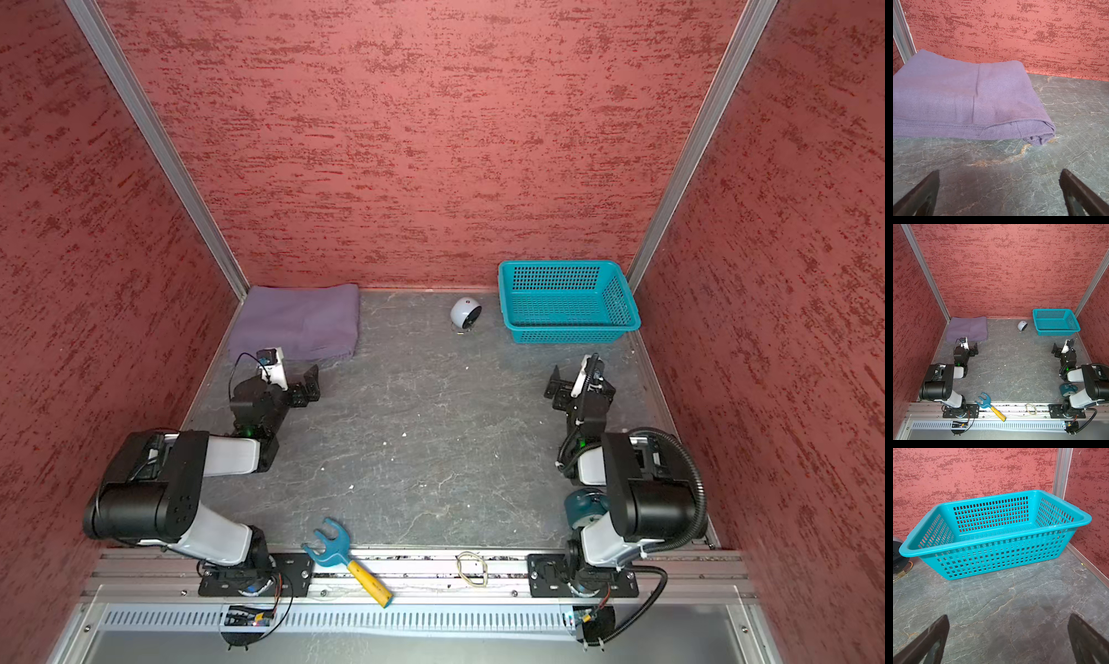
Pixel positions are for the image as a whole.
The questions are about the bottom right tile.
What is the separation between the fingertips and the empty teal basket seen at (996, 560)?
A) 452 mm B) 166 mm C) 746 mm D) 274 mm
B)

